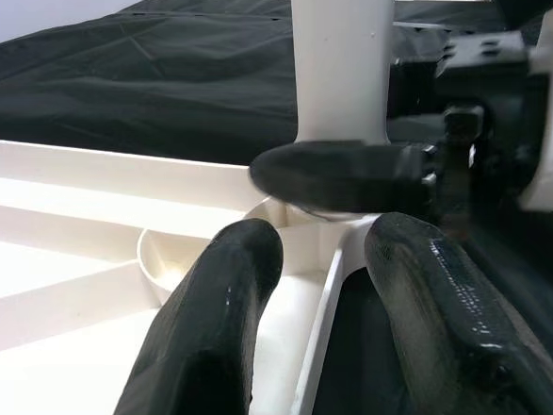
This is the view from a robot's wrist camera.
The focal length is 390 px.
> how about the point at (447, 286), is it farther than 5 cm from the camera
yes
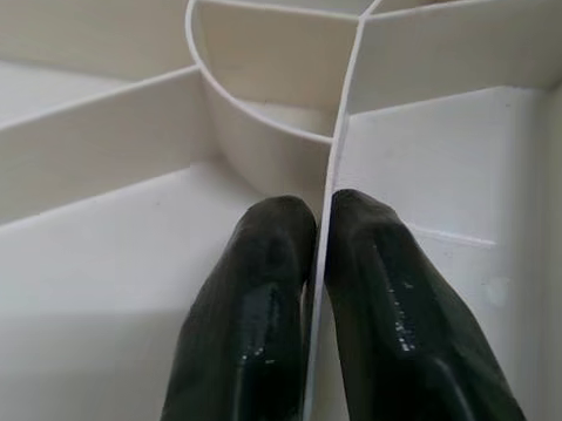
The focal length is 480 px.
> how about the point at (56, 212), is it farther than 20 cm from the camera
no
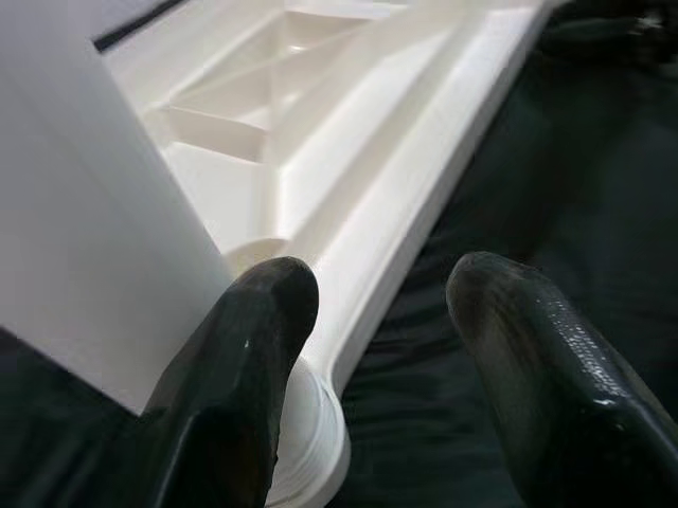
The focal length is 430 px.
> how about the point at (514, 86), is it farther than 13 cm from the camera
yes
